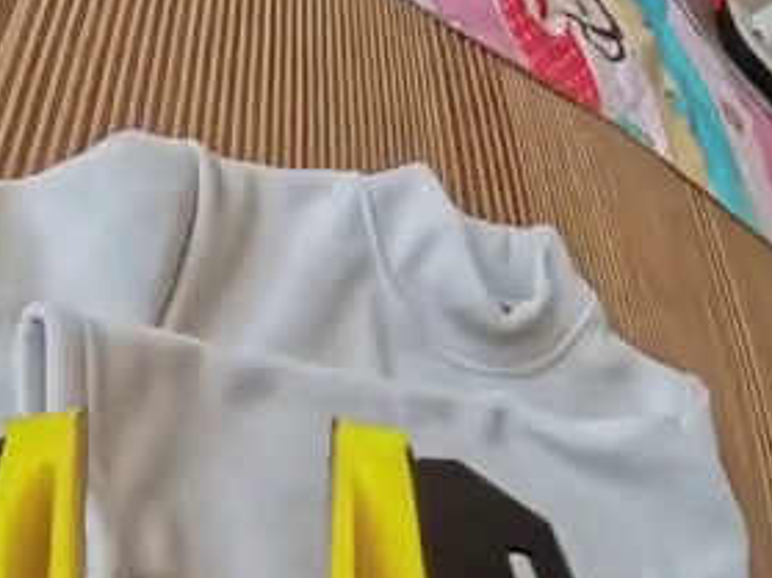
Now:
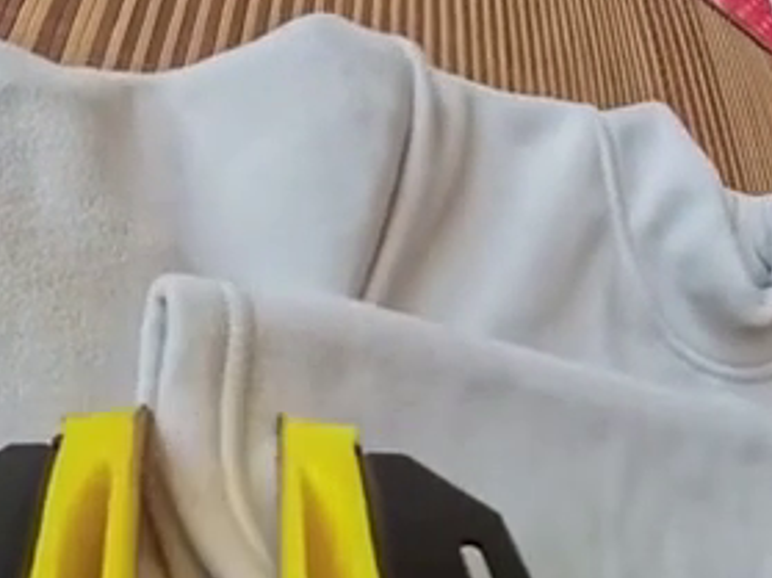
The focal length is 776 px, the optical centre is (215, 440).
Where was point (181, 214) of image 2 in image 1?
[31, 271]
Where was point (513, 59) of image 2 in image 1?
[319, 133]
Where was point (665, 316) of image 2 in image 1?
[427, 329]
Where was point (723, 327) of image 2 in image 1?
[482, 335]
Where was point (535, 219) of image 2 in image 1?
[308, 263]
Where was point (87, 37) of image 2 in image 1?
out of view
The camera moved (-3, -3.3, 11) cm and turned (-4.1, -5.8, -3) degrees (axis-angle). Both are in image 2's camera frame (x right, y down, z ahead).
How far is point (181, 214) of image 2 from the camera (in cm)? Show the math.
Match in image 1: (31, 271)
Lens distortion: small
Without the rotation = (31, 271) rotated by (4.1, 5.8, 3) degrees = (120, 208)
Shift in x = 120 − 181 = -61 px
Pixels from centre = 120 − 215 = -95 px
Depth = (focal length × move right − pixels from centre × move ahead) ÷ shift = (776 × (-3) − (-95) × 11) ÷ (-61) = (-2328 − (-1045)) ÷ (-61) = -1283 ÷ (-61) = 21.0 cm
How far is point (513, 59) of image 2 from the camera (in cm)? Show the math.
Match in image 1: (319, 133)
Lens distortion: too large to triangulate
Depth by eye ≈ 33.8 cm
